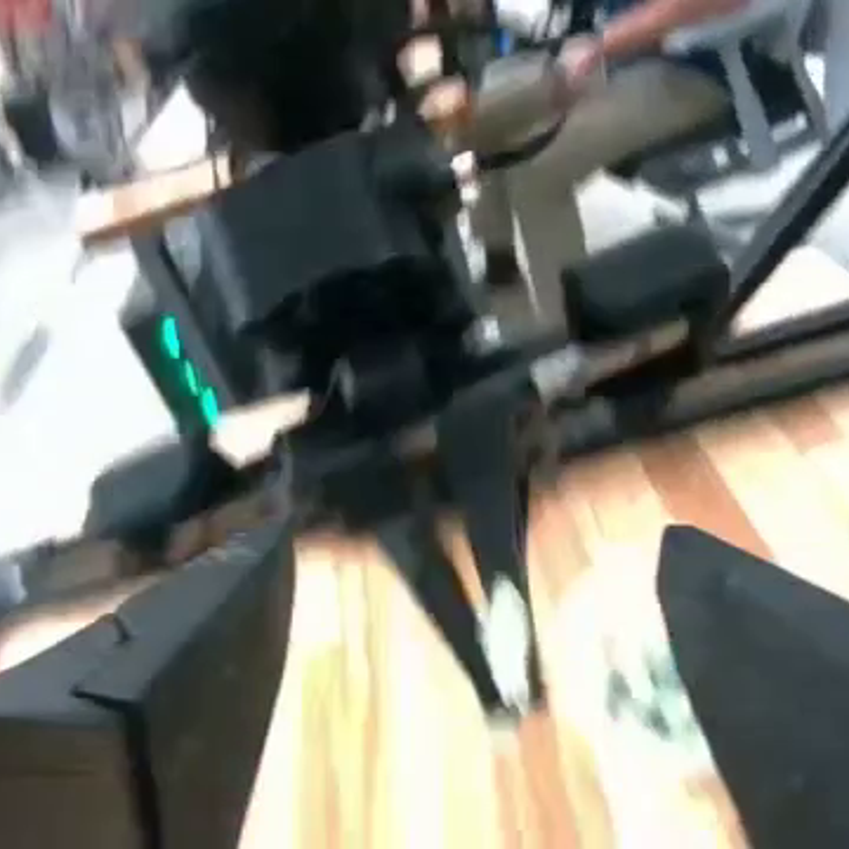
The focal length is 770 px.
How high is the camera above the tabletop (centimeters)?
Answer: The camera is at 37.4 cm.
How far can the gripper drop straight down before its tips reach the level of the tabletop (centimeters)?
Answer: The tips are 29.3 cm up.
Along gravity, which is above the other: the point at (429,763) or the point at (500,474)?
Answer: It's the point at (500,474).
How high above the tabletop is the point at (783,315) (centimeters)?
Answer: Its height is 2.0 cm.
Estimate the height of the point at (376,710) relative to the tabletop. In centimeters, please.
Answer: Its height is 0.0 cm.
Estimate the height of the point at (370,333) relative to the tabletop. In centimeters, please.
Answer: It's 27.2 cm up.
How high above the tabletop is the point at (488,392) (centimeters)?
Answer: It's 24.5 cm up.
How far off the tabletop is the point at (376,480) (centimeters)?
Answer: Its height is 23.5 cm.
